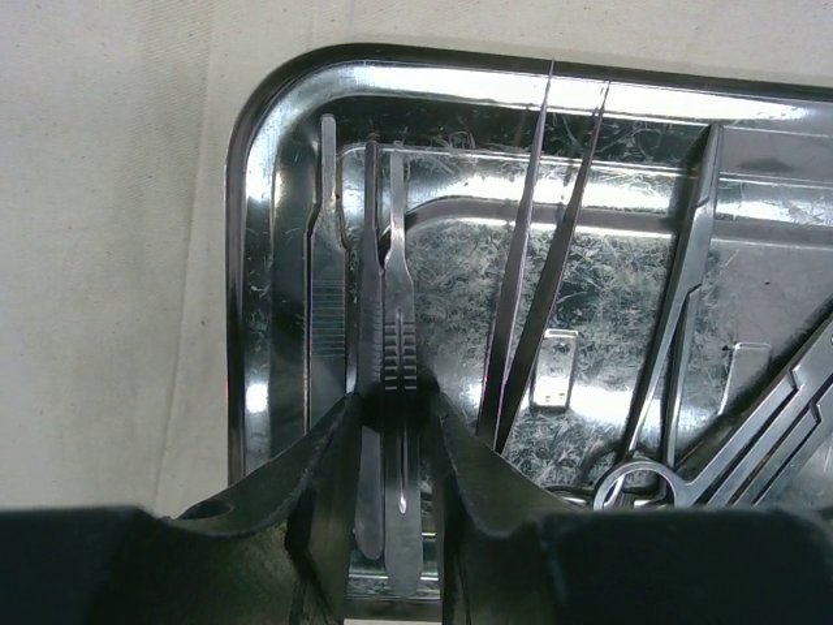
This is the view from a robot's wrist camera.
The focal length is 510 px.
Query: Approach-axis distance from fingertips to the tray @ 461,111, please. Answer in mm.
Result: around 47 mm
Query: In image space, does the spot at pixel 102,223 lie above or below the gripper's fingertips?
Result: above
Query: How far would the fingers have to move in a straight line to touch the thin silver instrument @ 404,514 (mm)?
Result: around 35 mm
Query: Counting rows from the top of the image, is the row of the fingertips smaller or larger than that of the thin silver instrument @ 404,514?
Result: smaller
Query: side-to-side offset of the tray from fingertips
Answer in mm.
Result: right 18 mm
